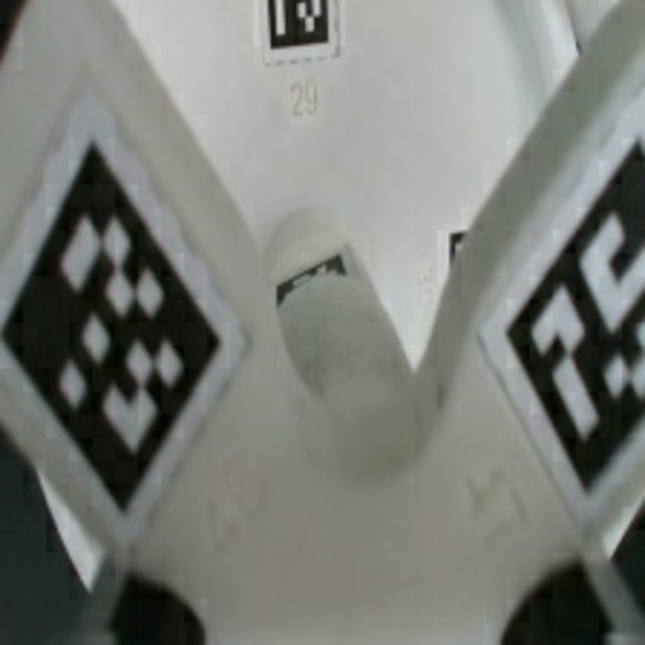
[request] Is the spot at (338,33) in front of the spot at (21,583), as seen from the camera?
[A] Yes
[B] No
[reply] A
[request] Where along the depth axis is the spot at (251,148), counting from the camera?
[A] 8.2 centimeters
[B] 15.9 centimeters
[reply] B
[request] How far does the spot at (326,142) lie from the point of view of this shot?
[A] 29.2 centimeters
[B] 16.1 centimeters
[C] 96.3 centimeters
[D] 53.0 centimeters
[reply] B
[request] The spot at (502,148) is less than 30 centimeters from camera, true?
[A] Yes
[B] No
[reply] A
[request] Camera distance of the spot at (413,47)?
[A] 27.2 centimeters
[B] 80.8 centimeters
[C] 15.7 centimeters
[D] 46.9 centimeters
[reply] C
[request] Checking: how far is the spot at (211,61) from my camera right now?
[A] 31.7 centimeters
[B] 15.2 centimeters
[C] 22.0 centimeters
[reply] B
